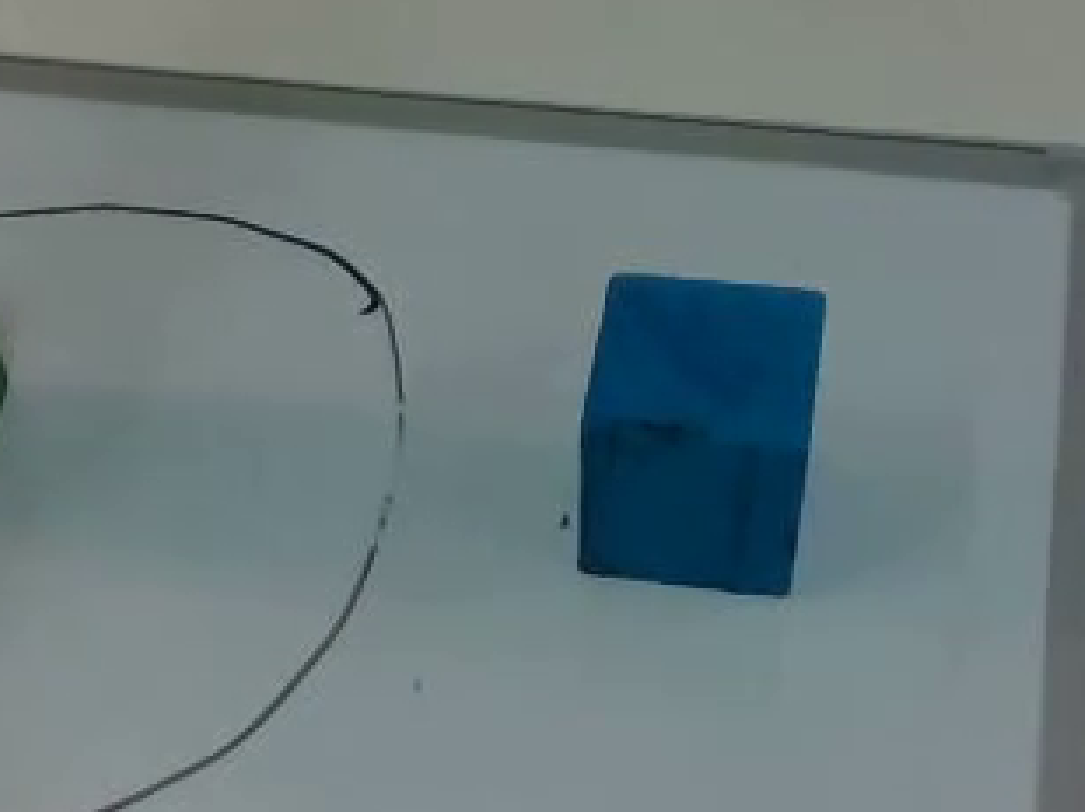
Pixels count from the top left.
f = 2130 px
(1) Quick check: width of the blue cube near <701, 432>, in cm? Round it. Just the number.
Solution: 5
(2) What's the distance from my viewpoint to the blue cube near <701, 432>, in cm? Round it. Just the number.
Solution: 44
